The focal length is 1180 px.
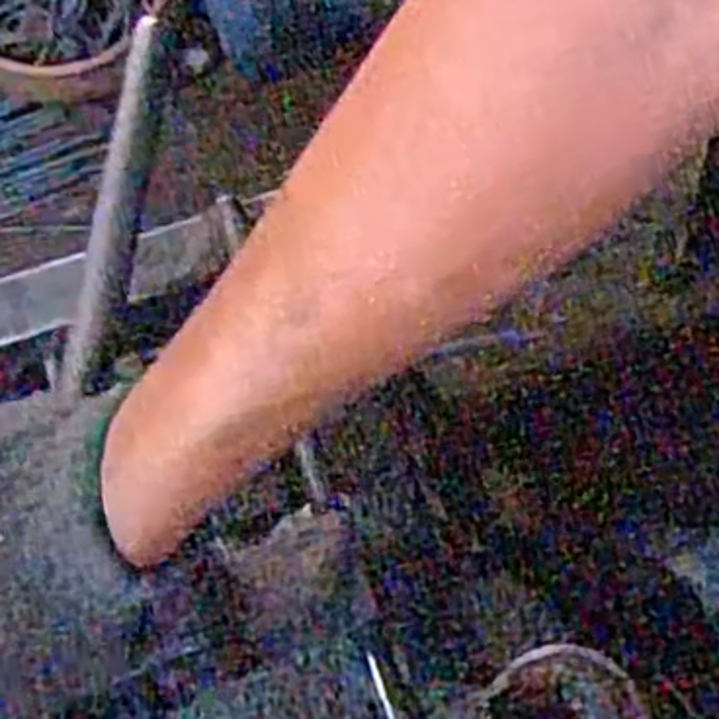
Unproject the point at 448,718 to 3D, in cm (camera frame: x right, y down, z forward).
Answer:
(4.6, 18.3, 61.3)

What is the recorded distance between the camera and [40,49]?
1.445 m

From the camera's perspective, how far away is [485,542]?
0.623 metres

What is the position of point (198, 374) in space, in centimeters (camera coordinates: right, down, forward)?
(-4.6, 0.4, 34.3)

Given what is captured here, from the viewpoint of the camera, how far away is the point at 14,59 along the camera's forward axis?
57.06 inches

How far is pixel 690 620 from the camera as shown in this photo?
24.14 inches

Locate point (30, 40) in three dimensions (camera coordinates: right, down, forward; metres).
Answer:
(-0.405, -0.394, 1.445)

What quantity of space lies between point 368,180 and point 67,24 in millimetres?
1250

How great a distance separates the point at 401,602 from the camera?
625mm

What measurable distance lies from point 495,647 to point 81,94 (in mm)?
1048

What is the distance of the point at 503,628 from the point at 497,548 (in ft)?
0.138

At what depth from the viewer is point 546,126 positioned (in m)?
0.279

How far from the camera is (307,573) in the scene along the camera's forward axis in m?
0.628

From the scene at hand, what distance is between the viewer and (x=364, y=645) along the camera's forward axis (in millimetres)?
628

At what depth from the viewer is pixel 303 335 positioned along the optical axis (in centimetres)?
31.6
